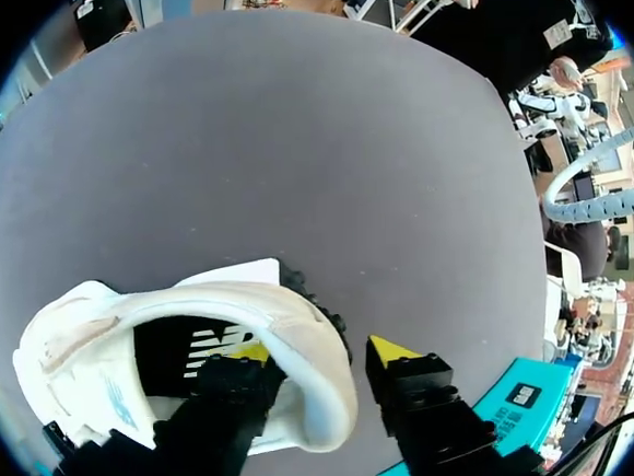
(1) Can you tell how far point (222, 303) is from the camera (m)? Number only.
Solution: 0.084
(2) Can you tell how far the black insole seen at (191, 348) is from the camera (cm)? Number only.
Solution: 10.7
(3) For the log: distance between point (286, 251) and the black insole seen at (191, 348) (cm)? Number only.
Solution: 9.8
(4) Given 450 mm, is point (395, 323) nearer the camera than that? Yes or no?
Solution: Yes
